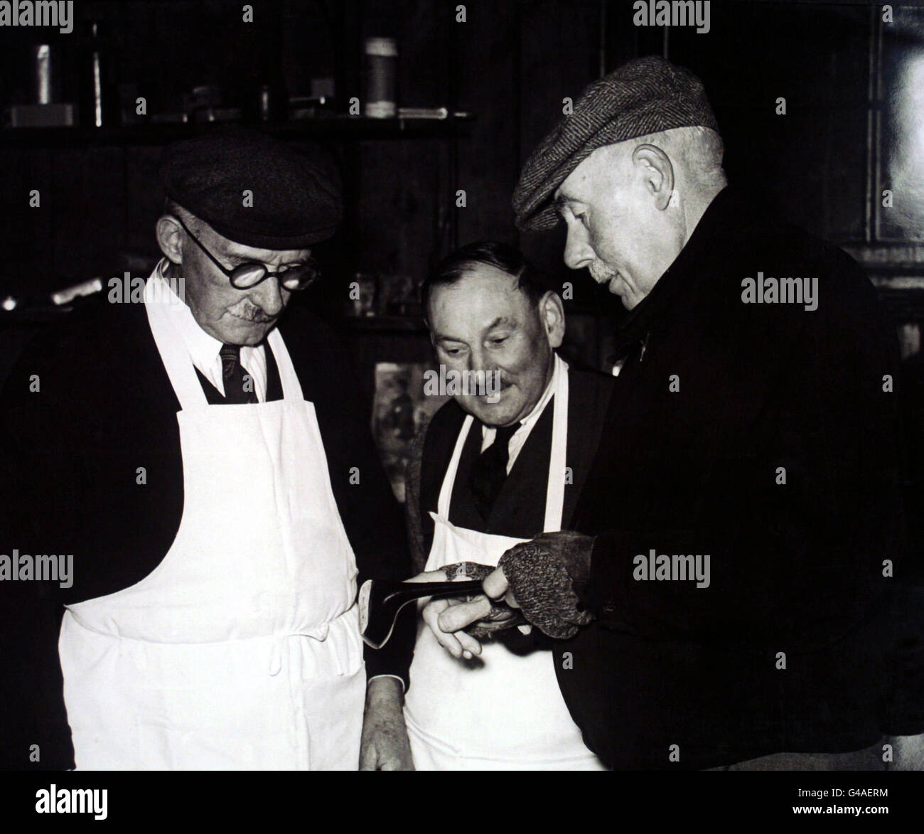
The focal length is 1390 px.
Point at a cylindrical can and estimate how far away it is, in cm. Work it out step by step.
Position in the image: (381, 77)
Opposite edges: (381, 38), (381, 117)
Size in the image = 117 - 38 = 79 px
Real size ~ 11.5 cm
Depth = focal length * real size / size in the image = 1390 * 11.5 / 79 = 202.3 cm
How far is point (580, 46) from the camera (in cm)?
205.3
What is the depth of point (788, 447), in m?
1.346
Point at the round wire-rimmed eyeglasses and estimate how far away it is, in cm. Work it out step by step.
Position in the image: (261, 271)
Opposite edges: (172, 216), (313, 283)
Size in the image = sqrt((313 - 172)**2 + (283 - 216)**2) = 156 px
Real size ~ 17.5 cm
Depth = focal length * real size / size in the image = 1390 * 17.5 / 156 = 155.9 cm
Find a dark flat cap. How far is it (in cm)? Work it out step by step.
Position in the image: (609, 124)
Opposite edges: (513, 200), (689, 70)
Size in the image = sqrt((689 - 513)**2 + (200 - 70)**2) = 219 px
Real size ~ 22.6 cm
Depth = focal length * real size / size in the image = 1390 * 22.6 / 219 = 143.4 cm
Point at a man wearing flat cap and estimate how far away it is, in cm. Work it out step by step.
Position in the image: (711, 457)
Opposite edges: (667, 63), (756, 768)
Size in the image = sqrt((756 - 667)**2 + (768 - 63)**2) = 711 px
Real size ~ 73.0 cm
Depth = focal length * real size / size in the image = 1390 * 73.0 / 711 = 142.7 cm
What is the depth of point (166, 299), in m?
1.585
